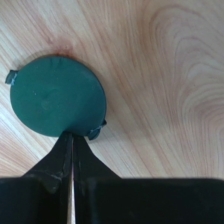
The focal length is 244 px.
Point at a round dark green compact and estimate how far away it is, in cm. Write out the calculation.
Position in the image: (56, 94)
Opposite edges: (9, 93), (106, 100)
Apparent span = √((106 - 9)² + (100 - 93)²) = 97 px
Real span ≈ 5.3 cm
Depth = focal length × real span / apparent span = 244 × 5.3 / 97 = 13.3 cm
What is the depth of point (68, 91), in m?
0.126
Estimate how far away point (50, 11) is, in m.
0.108
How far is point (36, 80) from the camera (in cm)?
12.6
